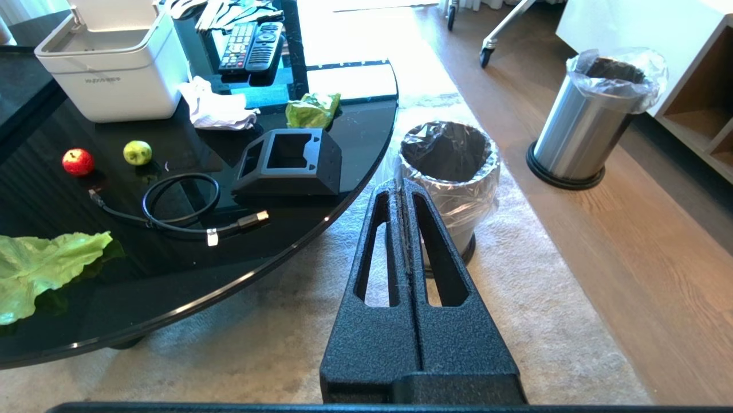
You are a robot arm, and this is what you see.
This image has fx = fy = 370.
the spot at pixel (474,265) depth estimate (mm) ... 938
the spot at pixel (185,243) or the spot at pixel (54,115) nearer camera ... spot at pixel (185,243)
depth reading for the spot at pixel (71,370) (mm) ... 766
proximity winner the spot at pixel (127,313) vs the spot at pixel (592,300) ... spot at pixel (127,313)
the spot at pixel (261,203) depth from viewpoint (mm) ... 470
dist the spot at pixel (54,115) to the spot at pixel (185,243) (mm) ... 406
